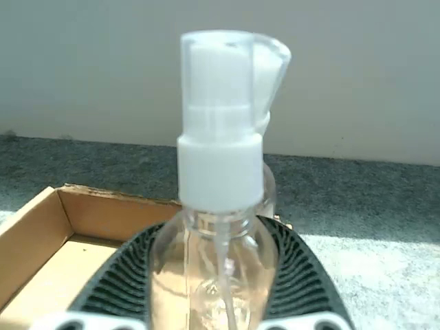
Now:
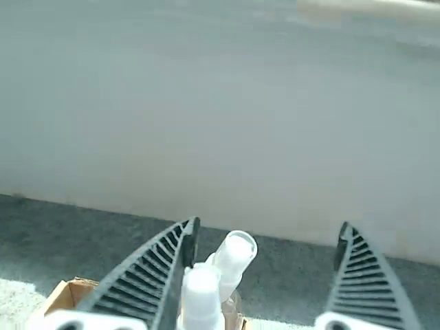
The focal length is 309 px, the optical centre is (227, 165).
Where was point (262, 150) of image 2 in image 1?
[289, 34]
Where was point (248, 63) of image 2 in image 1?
out of view
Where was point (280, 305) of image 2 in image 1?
[328, 220]
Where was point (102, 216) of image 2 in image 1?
[105, 147]
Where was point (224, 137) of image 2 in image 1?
[238, 22]
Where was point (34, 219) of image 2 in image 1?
[26, 154]
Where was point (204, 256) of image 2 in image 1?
hidden
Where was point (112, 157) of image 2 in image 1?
[105, 69]
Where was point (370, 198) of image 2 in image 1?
[432, 86]
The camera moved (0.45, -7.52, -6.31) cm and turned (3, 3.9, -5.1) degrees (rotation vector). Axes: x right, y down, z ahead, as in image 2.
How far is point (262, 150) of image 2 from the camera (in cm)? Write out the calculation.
Match in image 1: (289, 34)
Lens distortion: small
Without the rotation = (289, 34) rotated by (-3, -3.9, 5.1) degrees = (277, 59)
Disparity in y = 59 − 150 = -91 px
Pixels from centre = 59 − 165 = -106 px
Depth = (focal length × move down − pixels from centre × move ahead) ÷ disparity = (309 × (-7.52) − (-106) × (-6.31)) ÷ (-91) = (-2323.68 − 668.86) ÷ (-91) = -2992.54 ÷ (-91) = 32.9 cm
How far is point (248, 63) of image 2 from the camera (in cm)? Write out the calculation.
Match in image 1: out of view, so can't triangulate
Depth ≈ 29.0 cm
